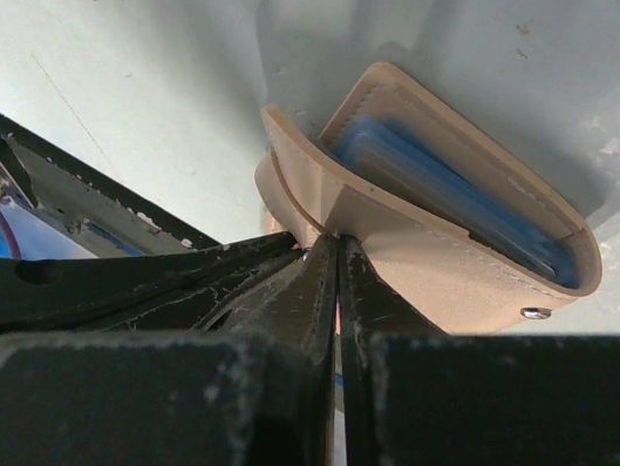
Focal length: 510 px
The lateral offset of the tan bifold card holder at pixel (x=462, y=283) from the gripper fingertips is 31mm right.
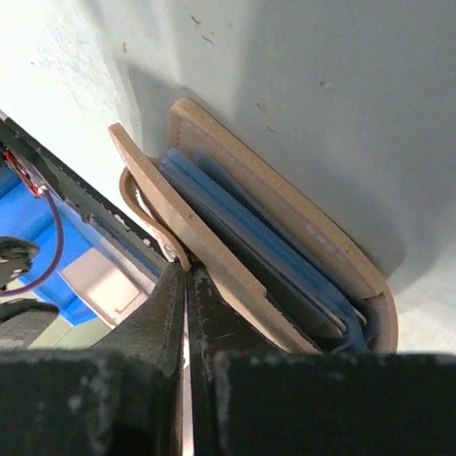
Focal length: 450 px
The lateral offset of the tan bifold card holder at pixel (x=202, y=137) from the gripper fingertips is 3mm right.
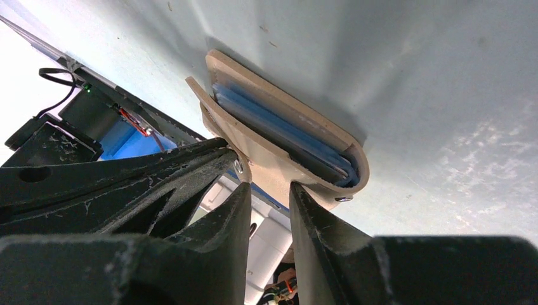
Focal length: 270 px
The lateral offset of the tan bifold card holder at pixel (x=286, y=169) from the gripper fingertips is 7mm right.
